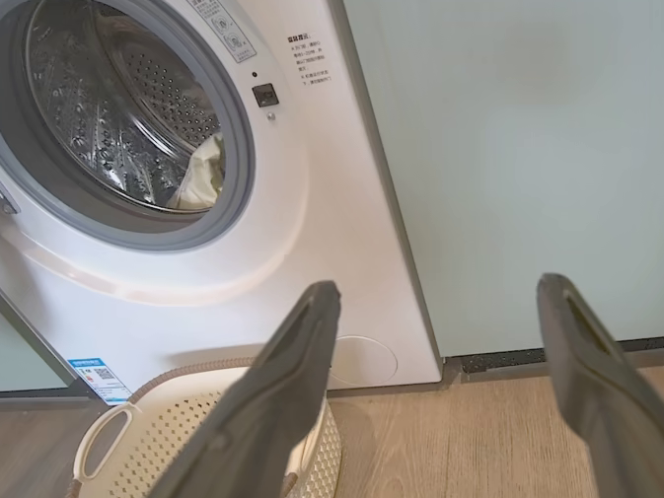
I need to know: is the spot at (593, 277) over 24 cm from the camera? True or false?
true
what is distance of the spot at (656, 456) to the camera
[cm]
6.0 cm
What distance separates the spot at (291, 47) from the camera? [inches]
18.5 in
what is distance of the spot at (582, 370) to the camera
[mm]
76 mm
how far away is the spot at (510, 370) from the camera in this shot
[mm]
722 mm
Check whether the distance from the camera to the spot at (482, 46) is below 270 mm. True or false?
false
